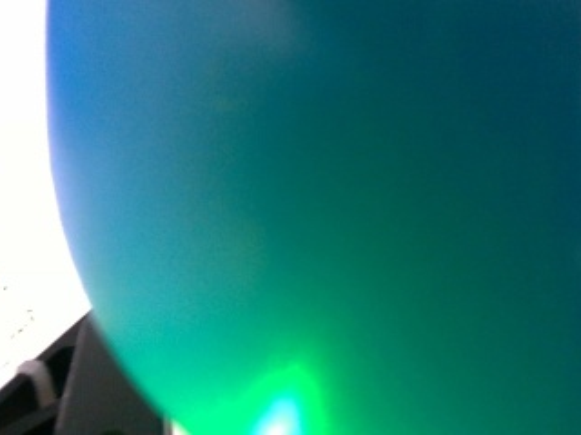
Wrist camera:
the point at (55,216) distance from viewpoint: 21cm
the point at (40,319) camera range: 19cm
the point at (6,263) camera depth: 20cm
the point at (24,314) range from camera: 19cm
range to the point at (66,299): 19cm
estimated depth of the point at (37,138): 24cm
